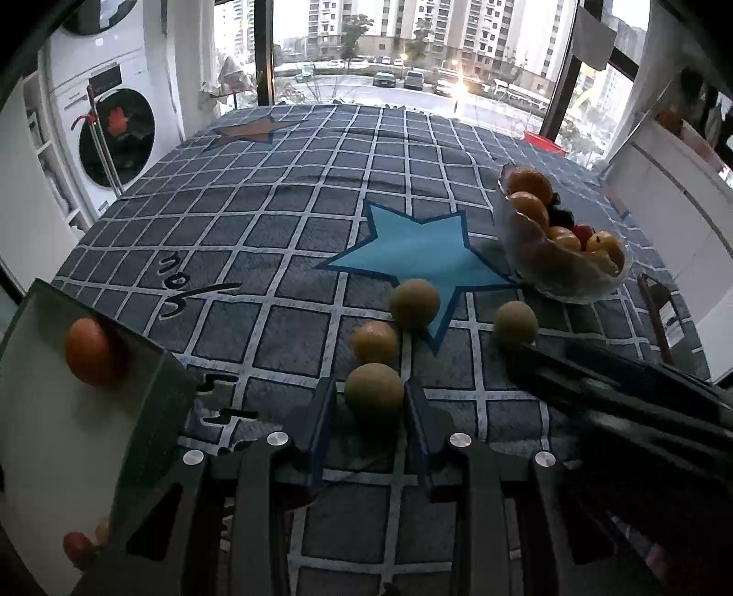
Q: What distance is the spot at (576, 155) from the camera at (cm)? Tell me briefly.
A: The distance from the camera to the spot at (576, 155) is 136.0 centimetres.
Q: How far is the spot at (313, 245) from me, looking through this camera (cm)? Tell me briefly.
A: Measured from the camera, the spot at (313, 245) is 18.4 centimetres away.
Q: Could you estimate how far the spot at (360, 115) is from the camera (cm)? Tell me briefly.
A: Seen from the camera, the spot at (360, 115) lies at a depth of 36.9 centimetres.
